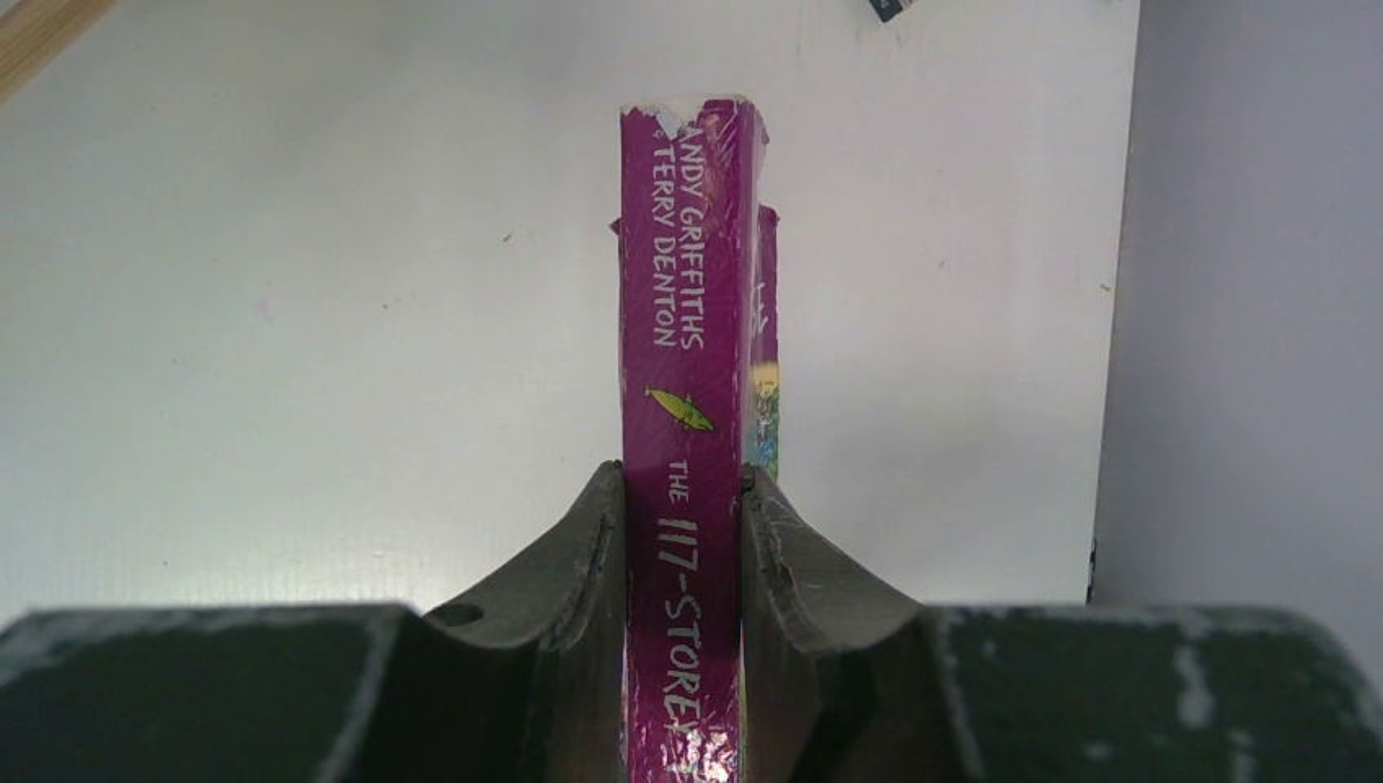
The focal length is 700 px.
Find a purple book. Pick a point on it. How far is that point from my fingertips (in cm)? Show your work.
Where the fingertips would meet: pixel (687, 477), depth ≈ 14.9 cm
Purple book: pixel (685, 309), depth ≈ 12.8 cm
Ahead = object depth - fingertip depth = 12.8 - 14.9 = -2.1 cm
Right of the fingertips ≈ 0.0 cm
Down from the fingertips ≈ -3.3 cm
Total distance = √(ahead² + right² + down²) = √((-2.1)² + 0.0² + (-3.3)²) = 3.9 cm
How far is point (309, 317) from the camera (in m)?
0.341
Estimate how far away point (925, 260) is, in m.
0.472
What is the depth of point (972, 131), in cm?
47.5
